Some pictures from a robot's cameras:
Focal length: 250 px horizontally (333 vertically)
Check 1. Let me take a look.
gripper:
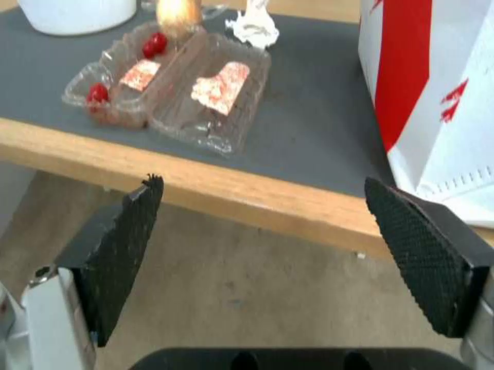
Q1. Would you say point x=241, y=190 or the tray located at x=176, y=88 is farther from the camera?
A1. the tray located at x=176, y=88

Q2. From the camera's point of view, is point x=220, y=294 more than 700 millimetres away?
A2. yes

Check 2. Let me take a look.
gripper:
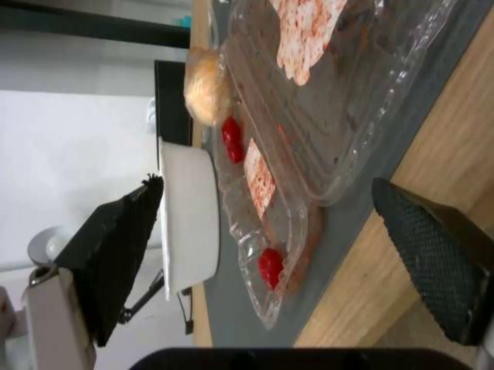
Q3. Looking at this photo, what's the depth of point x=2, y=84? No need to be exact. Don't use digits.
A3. six hundred twenty-three millimetres

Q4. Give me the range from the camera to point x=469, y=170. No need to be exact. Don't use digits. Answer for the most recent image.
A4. ninety-seven millimetres

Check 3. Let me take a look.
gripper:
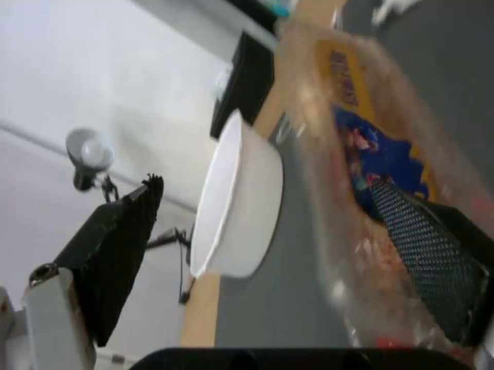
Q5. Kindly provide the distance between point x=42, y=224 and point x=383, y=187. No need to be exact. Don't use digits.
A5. one thousand one hundred four millimetres

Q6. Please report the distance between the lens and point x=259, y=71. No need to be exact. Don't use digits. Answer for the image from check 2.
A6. two hundred forty-eight millimetres

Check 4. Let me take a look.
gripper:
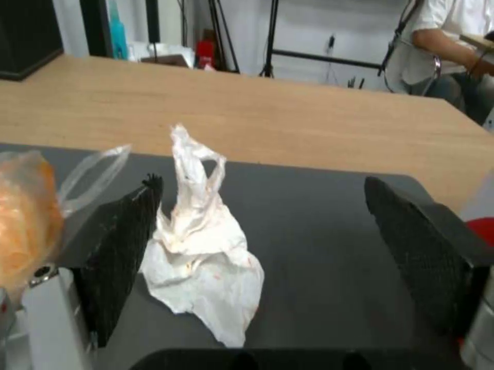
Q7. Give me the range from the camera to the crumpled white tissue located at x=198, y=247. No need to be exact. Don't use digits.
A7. one hundred eighty-three millimetres

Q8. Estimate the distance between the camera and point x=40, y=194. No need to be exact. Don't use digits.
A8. one hundred seventy-two millimetres

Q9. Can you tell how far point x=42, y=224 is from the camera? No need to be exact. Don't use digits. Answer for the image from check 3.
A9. eight hundred seventy-three millimetres

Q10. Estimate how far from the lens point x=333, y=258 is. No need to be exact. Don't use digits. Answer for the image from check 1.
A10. one thousand one hundred eleven millimetres

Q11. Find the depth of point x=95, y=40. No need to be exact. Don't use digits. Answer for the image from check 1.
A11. four hundred thirty-seven millimetres

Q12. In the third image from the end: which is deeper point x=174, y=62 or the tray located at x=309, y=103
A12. point x=174, y=62

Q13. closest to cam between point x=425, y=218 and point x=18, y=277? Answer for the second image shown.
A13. point x=425, y=218

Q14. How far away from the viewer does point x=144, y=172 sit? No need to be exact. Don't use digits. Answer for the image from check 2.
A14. eight hundred seventy-one millimetres

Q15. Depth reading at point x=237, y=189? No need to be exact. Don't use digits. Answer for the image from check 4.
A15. two hundred sixty-two millimetres

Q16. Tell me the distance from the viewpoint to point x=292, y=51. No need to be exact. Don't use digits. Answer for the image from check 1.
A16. four hundred thirty-four millimetres

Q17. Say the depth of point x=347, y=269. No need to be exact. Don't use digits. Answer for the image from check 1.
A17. one thousand ninety-one millimetres

